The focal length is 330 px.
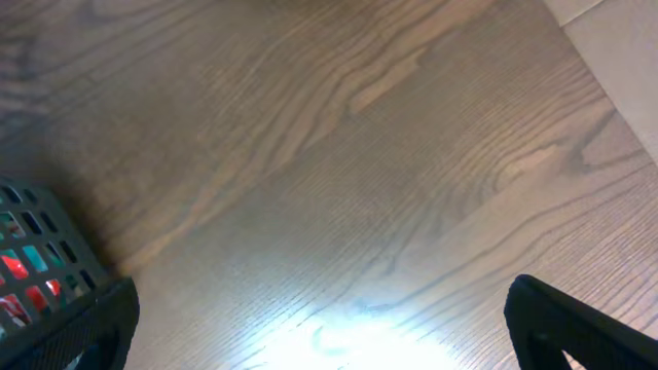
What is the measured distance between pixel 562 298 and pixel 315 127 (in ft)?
1.117

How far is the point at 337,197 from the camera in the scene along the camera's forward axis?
0.398 meters

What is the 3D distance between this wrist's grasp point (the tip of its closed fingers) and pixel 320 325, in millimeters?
333

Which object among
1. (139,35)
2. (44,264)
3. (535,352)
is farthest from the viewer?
(139,35)

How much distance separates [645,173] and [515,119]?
0.179 meters

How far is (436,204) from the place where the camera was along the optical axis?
403mm

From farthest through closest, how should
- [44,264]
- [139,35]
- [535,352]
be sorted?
1. [139,35]
2. [44,264]
3. [535,352]

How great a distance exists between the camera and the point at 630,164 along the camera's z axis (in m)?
0.412

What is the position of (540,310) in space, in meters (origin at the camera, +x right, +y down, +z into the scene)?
(0.050, 0.030, 0.078)

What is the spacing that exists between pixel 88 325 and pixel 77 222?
0.393 meters

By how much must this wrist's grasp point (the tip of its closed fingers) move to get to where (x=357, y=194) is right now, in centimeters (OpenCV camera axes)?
(3.7, -2.2, 30.4)

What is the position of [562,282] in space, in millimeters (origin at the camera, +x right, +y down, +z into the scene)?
(295, 123, 412)

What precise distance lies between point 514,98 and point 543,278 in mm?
225

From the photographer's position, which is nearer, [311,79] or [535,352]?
[535,352]

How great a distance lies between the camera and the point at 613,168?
16.20 inches

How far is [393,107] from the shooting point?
400 millimetres

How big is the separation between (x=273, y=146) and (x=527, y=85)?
1.045 feet

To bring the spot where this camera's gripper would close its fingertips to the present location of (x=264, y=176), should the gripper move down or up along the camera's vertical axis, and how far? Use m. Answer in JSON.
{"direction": "up", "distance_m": 0.043}

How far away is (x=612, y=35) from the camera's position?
0.384m

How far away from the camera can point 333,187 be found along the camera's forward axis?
0.398 metres

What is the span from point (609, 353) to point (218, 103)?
1.299 feet

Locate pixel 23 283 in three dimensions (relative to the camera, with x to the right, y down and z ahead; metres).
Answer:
(-0.256, 0.084, 0.280)

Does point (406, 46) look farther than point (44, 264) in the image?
Yes

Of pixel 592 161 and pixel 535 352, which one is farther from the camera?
pixel 592 161

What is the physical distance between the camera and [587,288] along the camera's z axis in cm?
41.3

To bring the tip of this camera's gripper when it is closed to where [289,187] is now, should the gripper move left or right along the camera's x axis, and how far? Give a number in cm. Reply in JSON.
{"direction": "left", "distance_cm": 4.3}

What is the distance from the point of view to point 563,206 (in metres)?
0.410
